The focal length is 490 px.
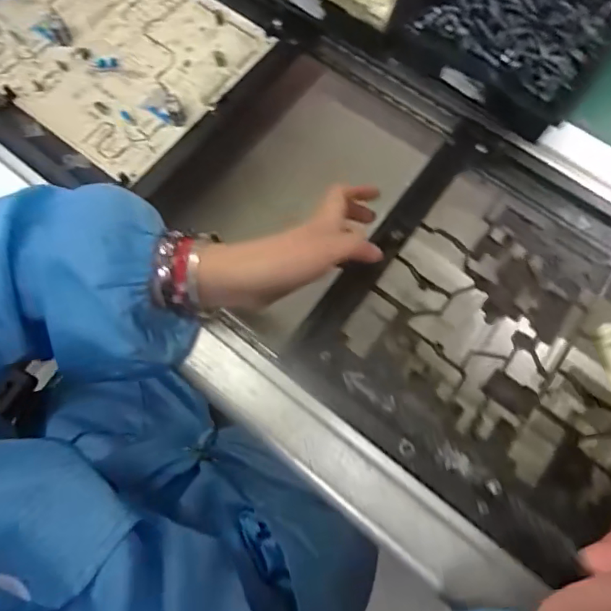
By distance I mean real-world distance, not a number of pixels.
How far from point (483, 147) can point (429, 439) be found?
239 mm

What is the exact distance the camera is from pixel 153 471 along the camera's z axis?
45.9cm

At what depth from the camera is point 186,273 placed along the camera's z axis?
315mm

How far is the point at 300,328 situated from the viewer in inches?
14.56

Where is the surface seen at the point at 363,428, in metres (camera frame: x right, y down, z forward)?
(0.042, 0.085, 0.355)

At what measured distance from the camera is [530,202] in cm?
39.7

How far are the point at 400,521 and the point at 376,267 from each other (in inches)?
6.87

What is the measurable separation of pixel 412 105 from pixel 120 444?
1.414 feet

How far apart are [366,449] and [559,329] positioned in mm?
174

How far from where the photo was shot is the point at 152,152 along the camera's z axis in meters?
0.41

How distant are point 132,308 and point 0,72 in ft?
0.98

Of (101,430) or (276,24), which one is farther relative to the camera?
(101,430)

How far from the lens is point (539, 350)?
1.206 ft

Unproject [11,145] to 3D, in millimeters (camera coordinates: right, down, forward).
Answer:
(-254, -139, 415)

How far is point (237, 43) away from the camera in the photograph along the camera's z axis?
436 mm

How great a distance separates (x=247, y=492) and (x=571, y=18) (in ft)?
1.71

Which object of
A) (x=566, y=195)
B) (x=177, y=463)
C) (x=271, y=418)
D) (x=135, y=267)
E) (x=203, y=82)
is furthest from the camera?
(x=177, y=463)

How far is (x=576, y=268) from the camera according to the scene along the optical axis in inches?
15.08

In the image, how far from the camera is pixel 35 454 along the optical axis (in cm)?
30.4

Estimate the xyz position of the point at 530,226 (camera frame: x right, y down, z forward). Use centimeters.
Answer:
(18.8, -6.7, 39.4)

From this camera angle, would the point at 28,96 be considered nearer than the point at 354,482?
No

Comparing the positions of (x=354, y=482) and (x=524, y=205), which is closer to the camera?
(x=354, y=482)

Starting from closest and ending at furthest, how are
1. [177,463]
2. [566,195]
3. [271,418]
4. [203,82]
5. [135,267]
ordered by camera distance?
[135,267] → [271,418] → [566,195] → [203,82] → [177,463]
